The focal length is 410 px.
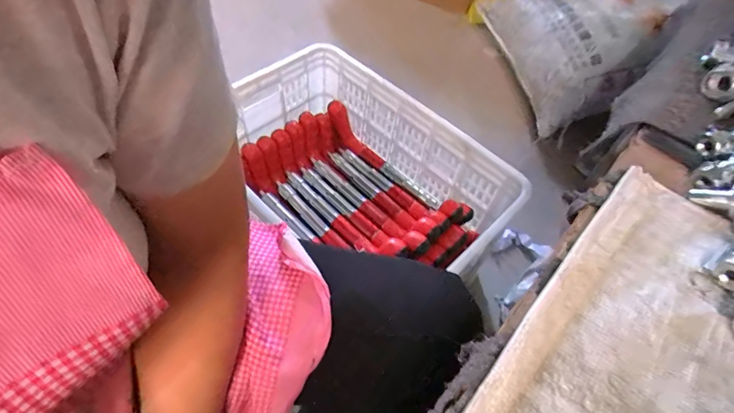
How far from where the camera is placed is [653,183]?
282mm

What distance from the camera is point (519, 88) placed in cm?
124.8

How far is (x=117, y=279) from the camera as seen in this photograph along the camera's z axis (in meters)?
0.170

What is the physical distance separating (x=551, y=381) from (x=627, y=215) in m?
0.123

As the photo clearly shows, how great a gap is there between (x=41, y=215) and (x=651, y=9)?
1390 millimetres

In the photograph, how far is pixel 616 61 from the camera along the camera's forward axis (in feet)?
3.280

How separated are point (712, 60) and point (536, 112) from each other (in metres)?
0.802

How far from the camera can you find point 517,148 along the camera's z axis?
127.8cm

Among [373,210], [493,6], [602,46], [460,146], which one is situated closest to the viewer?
[460,146]

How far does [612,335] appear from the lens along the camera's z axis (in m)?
0.227

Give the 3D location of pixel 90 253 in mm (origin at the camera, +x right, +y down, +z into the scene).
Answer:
(-108, 18, 160)

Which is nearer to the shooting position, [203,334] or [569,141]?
[203,334]

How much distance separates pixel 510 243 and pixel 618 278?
73.5 centimetres

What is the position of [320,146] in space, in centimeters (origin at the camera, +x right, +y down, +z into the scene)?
(-10.1, -13.1, 89.8)

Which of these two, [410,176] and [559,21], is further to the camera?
[559,21]

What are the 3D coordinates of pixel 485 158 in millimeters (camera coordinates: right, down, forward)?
(202, -81, 698)

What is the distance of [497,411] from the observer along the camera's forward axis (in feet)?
0.640

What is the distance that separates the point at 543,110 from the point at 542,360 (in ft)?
3.319

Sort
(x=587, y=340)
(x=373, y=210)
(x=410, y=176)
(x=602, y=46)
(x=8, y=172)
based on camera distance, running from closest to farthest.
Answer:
(x=8, y=172) → (x=587, y=340) → (x=373, y=210) → (x=410, y=176) → (x=602, y=46)

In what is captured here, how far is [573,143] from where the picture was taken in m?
1.073

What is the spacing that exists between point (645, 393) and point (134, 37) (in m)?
0.289

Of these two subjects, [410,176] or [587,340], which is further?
[410,176]

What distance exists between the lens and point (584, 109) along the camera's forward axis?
1.174 metres
